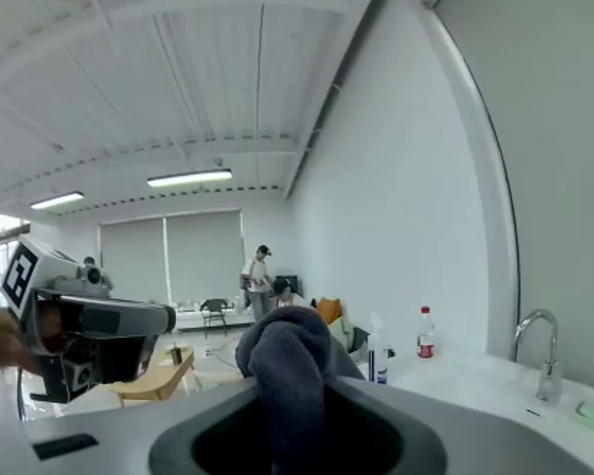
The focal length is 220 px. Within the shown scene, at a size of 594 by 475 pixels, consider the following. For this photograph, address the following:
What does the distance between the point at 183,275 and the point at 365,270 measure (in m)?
3.769

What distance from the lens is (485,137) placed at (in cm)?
66.9

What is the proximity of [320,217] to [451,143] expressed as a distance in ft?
5.867

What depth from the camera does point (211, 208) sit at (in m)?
4.164

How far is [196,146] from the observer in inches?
100.36

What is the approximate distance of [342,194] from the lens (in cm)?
184.5

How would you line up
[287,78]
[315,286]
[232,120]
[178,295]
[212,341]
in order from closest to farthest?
1. [287,78]
2. [232,120]
3. [315,286]
4. [212,341]
5. [178,295]

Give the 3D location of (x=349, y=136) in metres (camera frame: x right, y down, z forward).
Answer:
(0.410, -0.810, 1.657)

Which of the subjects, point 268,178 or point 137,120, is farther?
point 268,178

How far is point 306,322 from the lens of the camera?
111 millimetres

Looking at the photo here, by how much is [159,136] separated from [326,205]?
2150 millimetres

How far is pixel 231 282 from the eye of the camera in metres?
4.131

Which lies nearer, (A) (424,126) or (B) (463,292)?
(B) (463,292)

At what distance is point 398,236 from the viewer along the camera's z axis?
1115 millimetres

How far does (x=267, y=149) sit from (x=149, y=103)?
1412mm

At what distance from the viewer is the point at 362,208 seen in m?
1.515

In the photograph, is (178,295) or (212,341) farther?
(178,295)

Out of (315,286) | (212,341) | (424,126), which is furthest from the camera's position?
(212,341)

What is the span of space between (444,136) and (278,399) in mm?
1024

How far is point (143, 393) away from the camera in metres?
1.050

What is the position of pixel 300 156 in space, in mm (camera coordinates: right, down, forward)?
(44, -1071, 2838)

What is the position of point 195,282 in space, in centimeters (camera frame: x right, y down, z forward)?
(-202.5, 85.1, 403.7)

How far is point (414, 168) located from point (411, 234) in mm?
323
